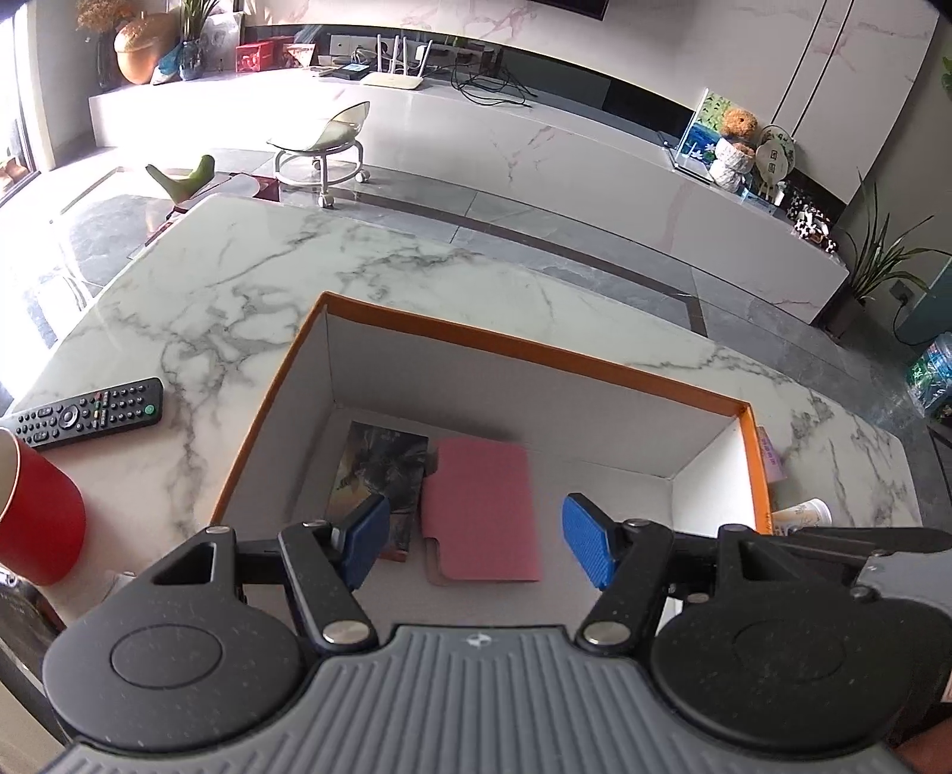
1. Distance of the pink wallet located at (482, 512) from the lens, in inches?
approx. 11.3 in
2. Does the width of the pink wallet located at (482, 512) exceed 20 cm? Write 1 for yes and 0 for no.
0
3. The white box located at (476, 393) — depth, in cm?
approx. 29.3 cm
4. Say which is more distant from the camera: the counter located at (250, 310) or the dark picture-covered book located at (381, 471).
the counter
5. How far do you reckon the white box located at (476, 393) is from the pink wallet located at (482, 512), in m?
approx. 0.079 m
